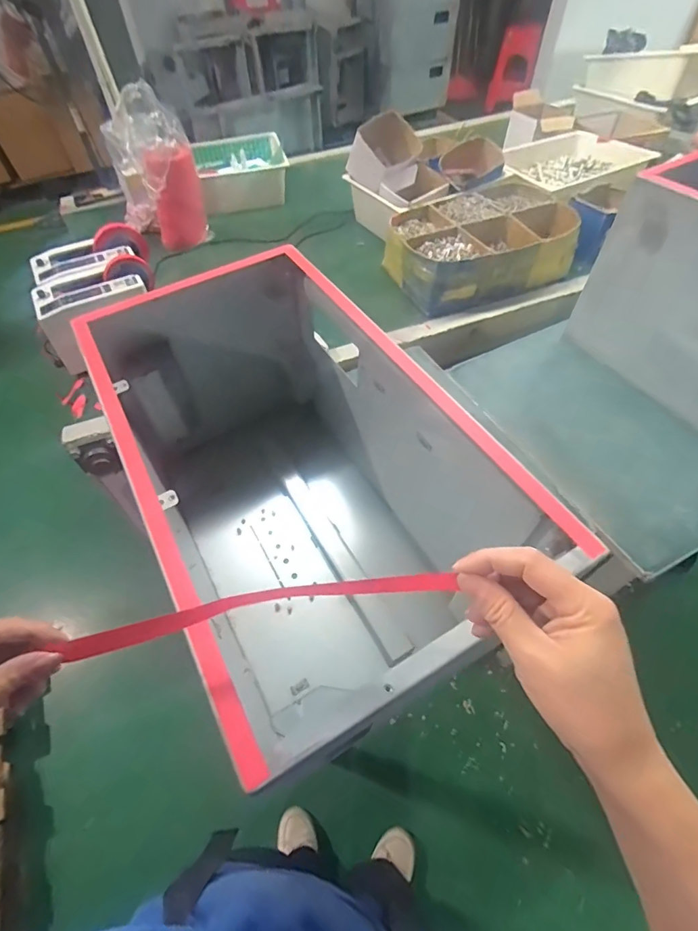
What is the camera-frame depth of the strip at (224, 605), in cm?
27.2
